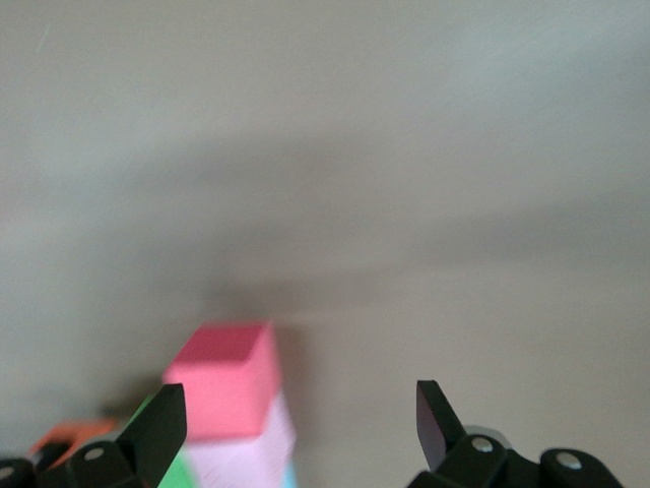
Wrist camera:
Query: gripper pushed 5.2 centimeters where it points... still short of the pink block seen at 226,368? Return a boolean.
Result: true
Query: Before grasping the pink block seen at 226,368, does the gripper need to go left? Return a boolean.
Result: true
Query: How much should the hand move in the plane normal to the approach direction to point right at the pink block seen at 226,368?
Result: left 5.5 centimeters, down 3.3 centimeters
